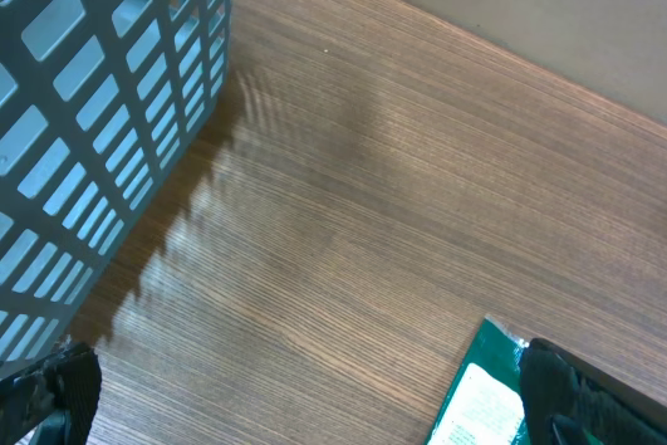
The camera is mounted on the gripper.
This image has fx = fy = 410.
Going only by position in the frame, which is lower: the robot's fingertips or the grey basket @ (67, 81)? the robot's fingertips
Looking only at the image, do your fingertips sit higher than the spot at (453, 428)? yes
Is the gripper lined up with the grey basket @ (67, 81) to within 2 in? no
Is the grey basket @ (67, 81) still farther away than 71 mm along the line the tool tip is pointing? yes
